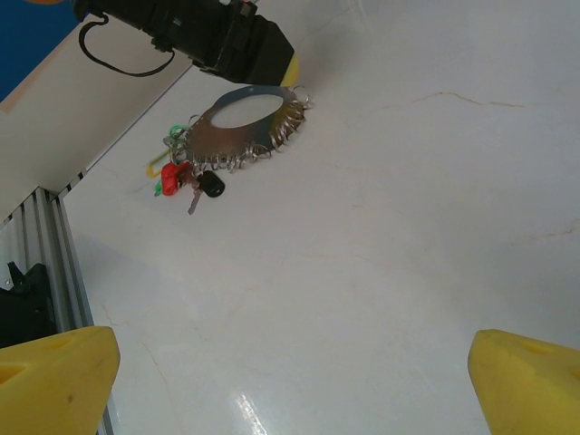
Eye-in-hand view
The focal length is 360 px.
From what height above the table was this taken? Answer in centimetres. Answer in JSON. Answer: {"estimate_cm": 24.8}
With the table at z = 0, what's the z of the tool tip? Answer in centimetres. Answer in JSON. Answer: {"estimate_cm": 16.1}
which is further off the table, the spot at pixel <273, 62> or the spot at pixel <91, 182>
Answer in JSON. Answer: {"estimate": "spot at pixel <273, 62>"}
